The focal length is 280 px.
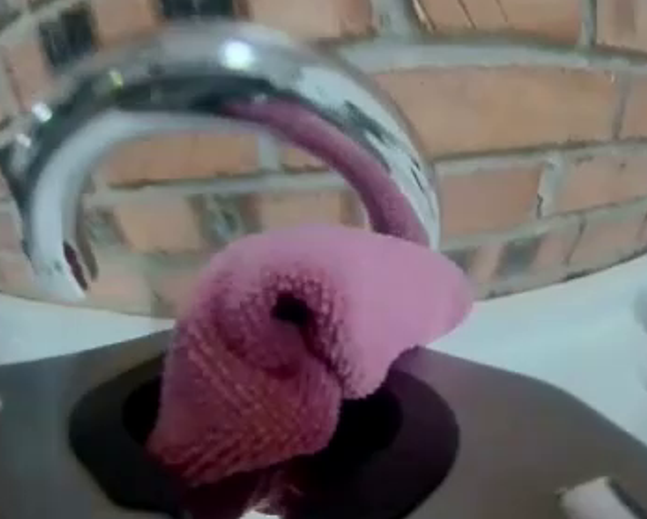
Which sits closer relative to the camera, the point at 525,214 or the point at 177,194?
the point at 177,194

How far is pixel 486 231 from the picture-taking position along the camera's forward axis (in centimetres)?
19.3

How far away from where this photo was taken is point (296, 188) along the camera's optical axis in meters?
0.156

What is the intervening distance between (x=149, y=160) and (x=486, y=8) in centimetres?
19.6

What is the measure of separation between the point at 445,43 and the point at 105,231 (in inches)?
9.69

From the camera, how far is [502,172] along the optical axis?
160mm

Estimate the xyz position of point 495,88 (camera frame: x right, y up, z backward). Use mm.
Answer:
(94, 82, -122)

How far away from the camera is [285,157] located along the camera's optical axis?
14.1cm

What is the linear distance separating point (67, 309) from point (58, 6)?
29.9 centimetres

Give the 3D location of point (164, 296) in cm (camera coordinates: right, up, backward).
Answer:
(-13.5, -3.8, -22.4)

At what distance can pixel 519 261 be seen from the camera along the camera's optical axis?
221 millimetres

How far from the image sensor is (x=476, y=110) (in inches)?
5.13

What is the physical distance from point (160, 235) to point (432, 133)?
0.601 ft

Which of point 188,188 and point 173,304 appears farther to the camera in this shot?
point 173,304

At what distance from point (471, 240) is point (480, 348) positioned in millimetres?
111

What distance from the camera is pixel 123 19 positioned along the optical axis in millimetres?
77

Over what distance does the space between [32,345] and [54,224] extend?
1.034ft

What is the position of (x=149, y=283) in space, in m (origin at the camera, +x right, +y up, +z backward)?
(-0.143, -0.026, -0.211)

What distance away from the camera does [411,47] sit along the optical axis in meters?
0.105

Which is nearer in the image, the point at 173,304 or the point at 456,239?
the point at 456,239

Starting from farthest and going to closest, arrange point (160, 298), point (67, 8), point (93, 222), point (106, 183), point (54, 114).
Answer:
point (160, 298) → point (93, 222) → point (106, 183) → point (67, 8) → point (54, 114)

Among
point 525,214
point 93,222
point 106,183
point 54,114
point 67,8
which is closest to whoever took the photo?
point 54,114

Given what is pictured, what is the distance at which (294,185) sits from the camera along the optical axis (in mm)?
154
